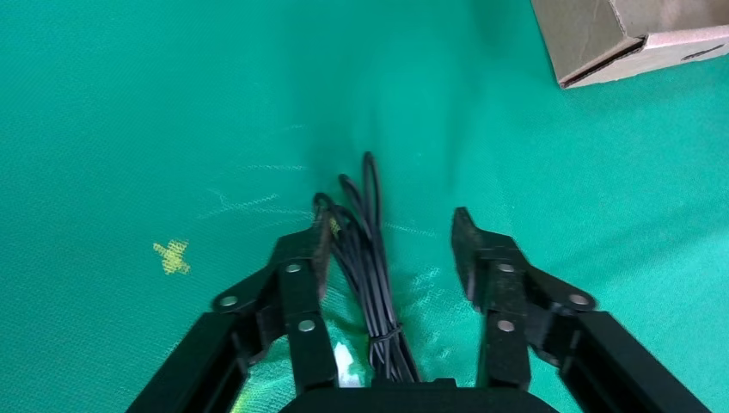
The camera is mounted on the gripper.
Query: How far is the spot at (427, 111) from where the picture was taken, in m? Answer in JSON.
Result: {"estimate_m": 0.188}
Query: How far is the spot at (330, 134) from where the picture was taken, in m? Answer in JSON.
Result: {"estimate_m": 0.172}
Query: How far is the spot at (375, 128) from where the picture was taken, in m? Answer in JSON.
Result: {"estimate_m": 0.179}
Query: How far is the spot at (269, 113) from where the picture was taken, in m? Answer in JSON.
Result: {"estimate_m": 0.165}
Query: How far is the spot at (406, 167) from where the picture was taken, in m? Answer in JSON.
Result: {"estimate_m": 0.181}
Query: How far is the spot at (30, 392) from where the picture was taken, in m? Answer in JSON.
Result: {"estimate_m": 0.132}
